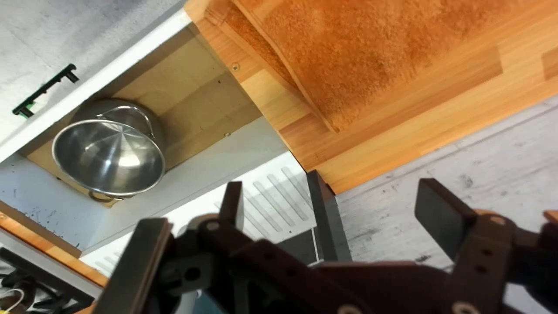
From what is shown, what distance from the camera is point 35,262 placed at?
1.327ft

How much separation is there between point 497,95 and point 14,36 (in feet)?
3.38

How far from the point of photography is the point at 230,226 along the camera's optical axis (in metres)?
0.12

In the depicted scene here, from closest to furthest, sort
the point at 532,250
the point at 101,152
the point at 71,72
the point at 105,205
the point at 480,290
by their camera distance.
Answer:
the point at 480,290, the point at 532,250, the point at 101,152, the point at 105,205, the point at 71,72

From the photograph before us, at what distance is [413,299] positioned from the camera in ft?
0.27

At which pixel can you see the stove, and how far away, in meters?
(48, 279), 0.416 meters

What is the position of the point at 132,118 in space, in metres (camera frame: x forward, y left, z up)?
(0.360, 0.164, 0.043)

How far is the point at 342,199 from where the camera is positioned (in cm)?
36.4

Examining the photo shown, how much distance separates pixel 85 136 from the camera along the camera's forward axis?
0.38 metres

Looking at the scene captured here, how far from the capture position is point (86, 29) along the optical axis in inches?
31.42

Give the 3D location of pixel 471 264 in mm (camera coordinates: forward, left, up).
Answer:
(86, -52, -29)

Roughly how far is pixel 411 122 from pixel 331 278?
27.2cm

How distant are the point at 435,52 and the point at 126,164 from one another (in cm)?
36.6

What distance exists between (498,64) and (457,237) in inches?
9.32

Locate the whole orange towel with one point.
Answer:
(383, 48)

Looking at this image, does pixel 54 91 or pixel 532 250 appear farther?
pixel 54 91

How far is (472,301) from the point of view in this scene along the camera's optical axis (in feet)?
0.23

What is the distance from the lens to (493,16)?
0.24 meters

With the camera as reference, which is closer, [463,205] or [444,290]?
[444,290]
